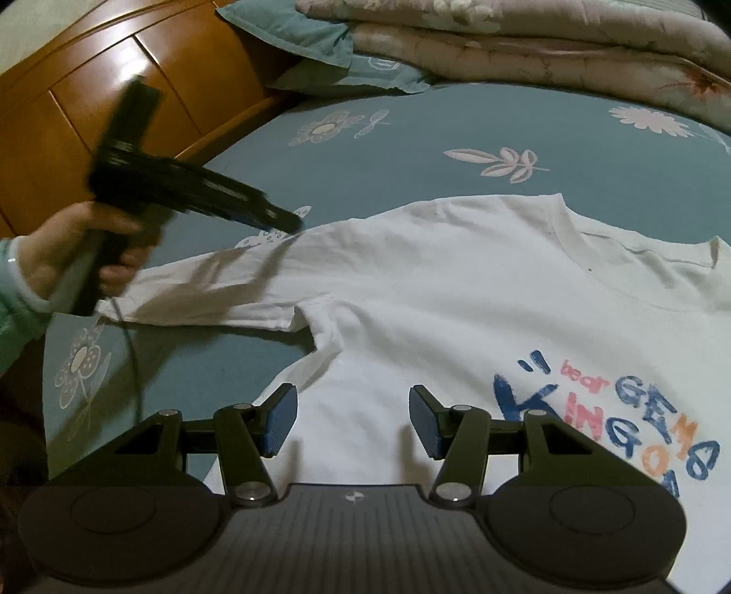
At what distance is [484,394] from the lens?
0.580ft

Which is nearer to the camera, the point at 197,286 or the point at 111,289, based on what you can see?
the point at 111,289

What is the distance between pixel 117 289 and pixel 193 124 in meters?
0.71

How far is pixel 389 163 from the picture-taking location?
0.40m

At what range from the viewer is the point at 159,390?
0.911 ft

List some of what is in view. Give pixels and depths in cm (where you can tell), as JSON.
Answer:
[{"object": "folded pinkish quilt", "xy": [526, 50], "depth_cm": 43.3}, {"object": "white T-shirt", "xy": [457, 293], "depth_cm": 22.6}, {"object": "wooden headboard", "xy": [92, 101]}, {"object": "blue pillow", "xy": [311, 46], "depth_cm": 62.6}]

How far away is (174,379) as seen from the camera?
10.99 inches

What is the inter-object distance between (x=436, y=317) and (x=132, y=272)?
0.22m

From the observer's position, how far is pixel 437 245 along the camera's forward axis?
25.9 centimetres

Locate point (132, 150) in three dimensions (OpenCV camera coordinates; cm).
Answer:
(-14.9, -10.9, 17.0)

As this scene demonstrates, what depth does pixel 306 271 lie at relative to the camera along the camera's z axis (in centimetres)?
29.9

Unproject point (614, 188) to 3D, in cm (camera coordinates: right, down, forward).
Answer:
(25.1, -12.4, 24.3)

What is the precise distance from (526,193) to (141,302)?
472 mm

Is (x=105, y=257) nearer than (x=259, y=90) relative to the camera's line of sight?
Yes

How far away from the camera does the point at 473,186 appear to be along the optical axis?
313mm

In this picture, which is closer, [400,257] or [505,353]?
[505,353]

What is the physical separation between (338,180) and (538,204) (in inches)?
10.25

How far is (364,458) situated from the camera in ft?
0.59
